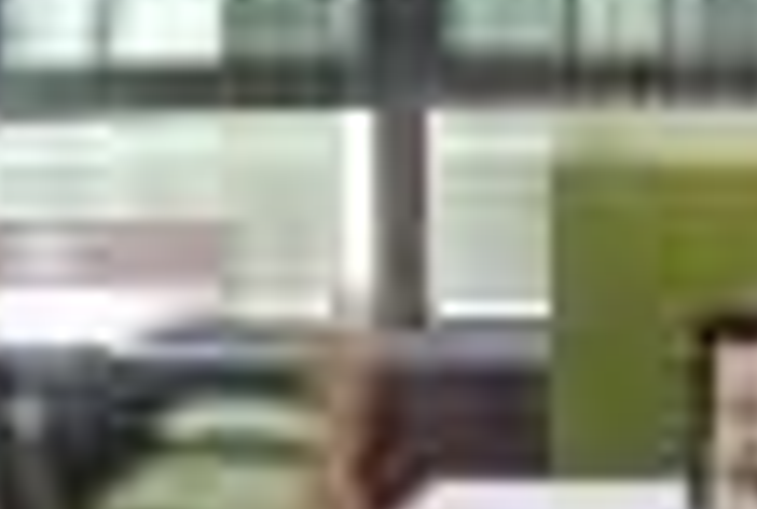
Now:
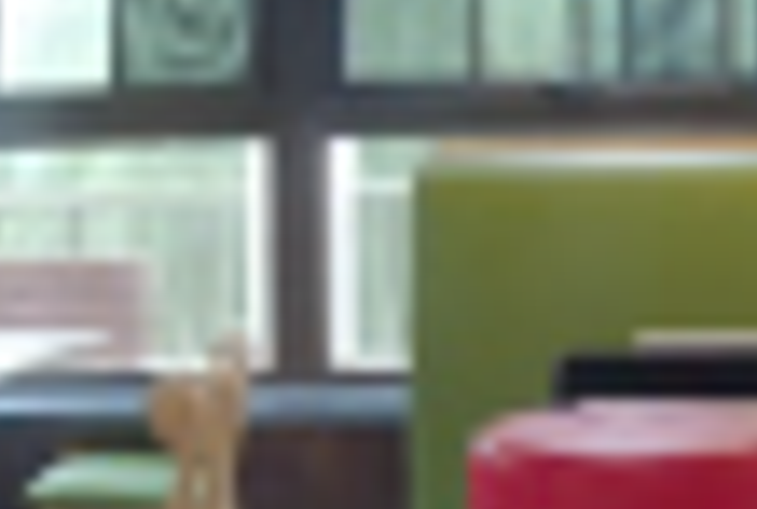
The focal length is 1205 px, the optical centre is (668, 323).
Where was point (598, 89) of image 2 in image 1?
[683, 62]
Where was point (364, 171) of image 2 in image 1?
[457, 134]
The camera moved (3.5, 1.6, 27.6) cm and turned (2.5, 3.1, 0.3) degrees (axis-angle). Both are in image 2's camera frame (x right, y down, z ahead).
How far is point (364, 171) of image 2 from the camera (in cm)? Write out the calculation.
In image 1: (457, 134)
Lens distortion: too large to triangulate
Depth by eye ~ 299.6 cm
